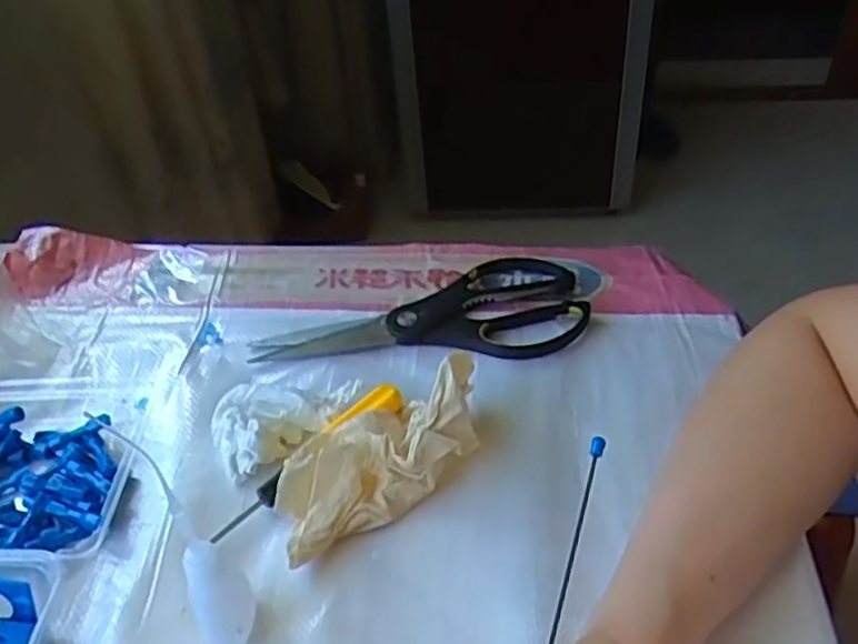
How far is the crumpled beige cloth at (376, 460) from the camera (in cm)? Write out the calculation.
Edge pixels: (274, 508), (471, 388)
True size across the line of sight ≈ 12.4 cm
Apparent size = √((471 − 274)² + (508 − 388)²) = 231 px
Focal length ≈ 760 px
Depth = focal length × true size / apparent size = 760 × 12.4 / 231 = 40.8 cm
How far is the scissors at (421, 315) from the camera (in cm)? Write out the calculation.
Edge pixels: (251, 343), (576, 338)
True size across the line of sight ≈ 22.4 cm
Apparent size = √((576 − 251)² + (343 − 338)²) = 325 px
Depth = focal length × true size / apparent size = 760 × 22.4 / 325 = 52.4 cm
